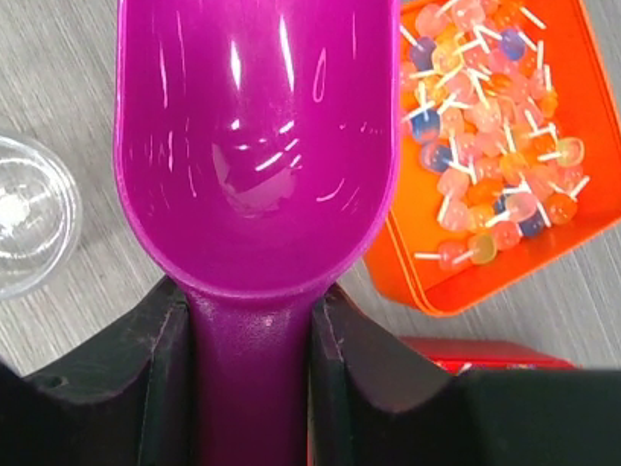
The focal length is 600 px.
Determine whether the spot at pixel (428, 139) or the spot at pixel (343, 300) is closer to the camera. The spot at pixel (343, 300)
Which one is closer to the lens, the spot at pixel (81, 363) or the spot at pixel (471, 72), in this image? The spot at pixel (81, 363)
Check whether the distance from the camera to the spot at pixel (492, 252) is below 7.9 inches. No
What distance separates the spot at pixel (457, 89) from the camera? Approximately 16.4 inches
